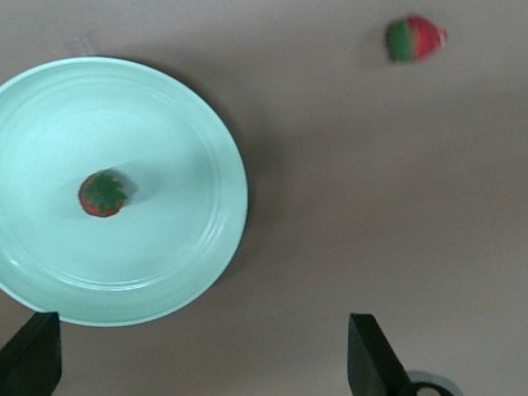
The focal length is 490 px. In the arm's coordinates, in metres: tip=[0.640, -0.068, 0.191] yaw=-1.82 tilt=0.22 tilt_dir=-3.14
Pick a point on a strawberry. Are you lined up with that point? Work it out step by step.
Strawberry: at (102, 196)
Where the gripper would land: (206, 151)
Offset right in the image: about -0.070 m
Offset up in the image: about -0.023 m
Image right, in the arm's axes = (cos(yaw), sin(yaw)) = (cos(-1.82), sin(-1.82)) = (-0.247, -0.969)
Image up, in the arm's axes = (-sin(yaw), cos(yaw)) = (0.969, -0.247)
Move = offset right * image right + offset up * image up = -0.070 * (-0.247, -0.969) + (-0.023) * (0.969, -0.247) = (-0.005, 0.074) m
Goal = tip + move = (0.640, -0.068) + (-0.005, 0.074) = (0.635, 0.006) m
Length of the move = sqrt((-0.005)^2 + 0.074^2) = 0.074 m
Lined up (within 0.02 m)? 0.074 >= 0.02, so no
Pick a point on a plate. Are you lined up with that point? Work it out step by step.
Plate: at (72, 118)
Where the gripper would land: (206, 151)
Offset right in the image: about -0.091 m
Offset up in the image: about 0.025 m
Image right, in the arm's axes = (cos(yaw), sin(yaw)) = (cos(-1.82), sin(-1.82)) = (-0.247, -0.969)
Image up, in the arm's axes = (-sin(yaw), cos(yaw)) = (0.969, -0.247)
Move = offset right * image right + offset up * image up = -0.091 * (-0.247, -0.969) + 0.025 * (0.969, -0.247) = (0.047, 0.082) m
Goal = tip + move = (0.640, -0.068) + (0.047, 0.082) = (0.687, 0.014) m
Length of the move = sqrt(0.047^2 + 0.082^2) = 0.095 m
Lined up (within 0.02 m)? 0.095 >= 0.02, so no
